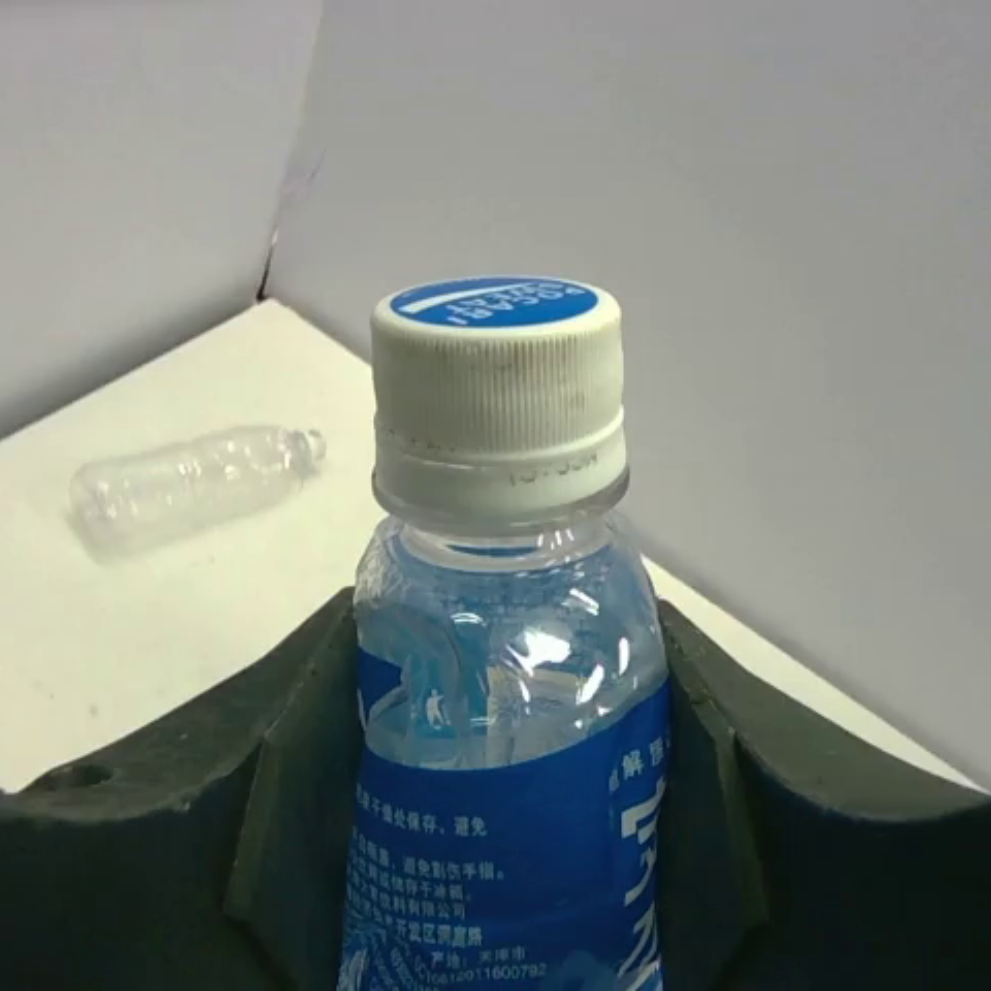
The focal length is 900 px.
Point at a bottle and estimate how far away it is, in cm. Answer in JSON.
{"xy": [510, 661], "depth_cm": 10.5}
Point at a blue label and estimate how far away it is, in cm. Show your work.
Position in the image: (498, 882)
Edge pixels: (354, 838), (655, 838)
Size in the image = 655 - 354 = 301 px
Real size ≈ 3.8 cm
Distance from the camera = focal length · real size / size in the image = 900 · 3.8 / 301 = 11.4 cm
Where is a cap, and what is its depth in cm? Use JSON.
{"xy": [498, 349], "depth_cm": 9.7}
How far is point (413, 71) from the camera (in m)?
0.754
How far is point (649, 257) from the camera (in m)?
0.748
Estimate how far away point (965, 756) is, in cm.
87.0
